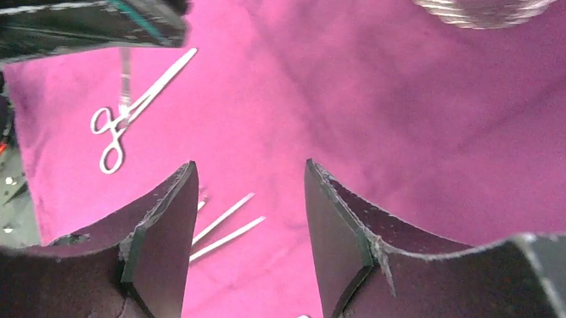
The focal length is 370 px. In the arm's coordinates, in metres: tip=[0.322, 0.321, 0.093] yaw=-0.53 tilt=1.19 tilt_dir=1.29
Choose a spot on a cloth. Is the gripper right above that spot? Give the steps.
Cloth: at (455, 119)
Going straight down, the gripper lands at: (323, 184)
Error right in the picture ≈ 0.072 m
Error up in the picture ≈ 0.029 m
Picture right, in the arm's axes = (cos(yaw), sin(yaw)) = (cos(-0.53), sin(-0.53)) = (0.863, -0.506)
Picture up, in the arm's axes = (-sin(yaw), cos(yaw)) = (0.506, 0.863)
Move = error right · picture right + error up · picture up = 0.072 · (0.863, -0.506) + 0.029 · (0.506, 0.863) = (0.077, -0.011) m
Goal = tip + move = (0.322, 0.321) + (0.077, -0.011) = (0.399, 0.310) m
Distance to move = √(0.077² + (-0.011)²) = 0.078 m
Lined up (within 0.02 m)? 0.078 ≥ 0.02, so no
